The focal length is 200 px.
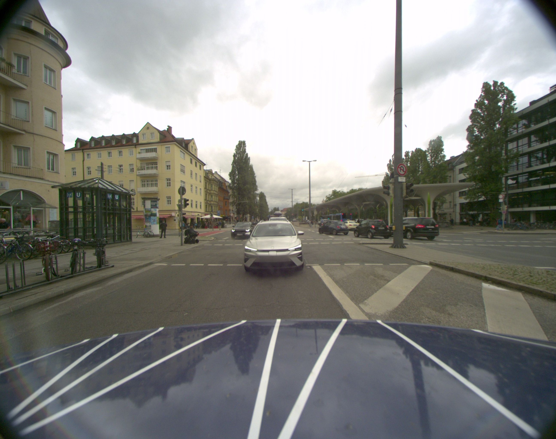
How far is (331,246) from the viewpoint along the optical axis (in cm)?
1183

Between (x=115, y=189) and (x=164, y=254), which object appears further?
(x=115, y=189)

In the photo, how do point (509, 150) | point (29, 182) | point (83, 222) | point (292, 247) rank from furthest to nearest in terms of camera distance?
point (509, 150) > point (29, 182) > point (83, 222) > point (292, 247)

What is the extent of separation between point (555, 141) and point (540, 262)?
45049 mm

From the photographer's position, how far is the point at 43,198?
54.2ft

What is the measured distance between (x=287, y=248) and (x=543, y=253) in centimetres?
1280

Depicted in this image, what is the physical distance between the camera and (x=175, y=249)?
38.8 feet

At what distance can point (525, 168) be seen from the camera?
35.8m

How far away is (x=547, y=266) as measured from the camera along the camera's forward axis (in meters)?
6.41

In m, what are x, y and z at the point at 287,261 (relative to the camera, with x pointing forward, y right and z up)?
(5.08, 0.23, -1.04)

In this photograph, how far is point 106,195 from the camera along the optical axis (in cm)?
1137

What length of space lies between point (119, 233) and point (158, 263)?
6800 mm

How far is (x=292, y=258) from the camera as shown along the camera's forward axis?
16.8 feet

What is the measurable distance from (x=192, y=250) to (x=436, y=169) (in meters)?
69.8

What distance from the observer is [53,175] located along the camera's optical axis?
17279mm

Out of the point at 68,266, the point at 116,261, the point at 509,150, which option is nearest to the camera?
the point at 68,266

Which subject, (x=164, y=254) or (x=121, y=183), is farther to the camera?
(x=121, y=183)

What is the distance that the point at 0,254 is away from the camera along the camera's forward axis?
8495 millimetres

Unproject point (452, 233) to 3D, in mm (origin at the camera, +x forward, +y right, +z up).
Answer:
(22483, 20000, -1407)

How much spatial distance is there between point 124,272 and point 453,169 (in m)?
75.3

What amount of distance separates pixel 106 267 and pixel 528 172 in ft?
200

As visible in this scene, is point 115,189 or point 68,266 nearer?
point 68,266

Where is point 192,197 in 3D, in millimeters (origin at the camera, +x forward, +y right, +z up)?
(47124, -20824, 5923)
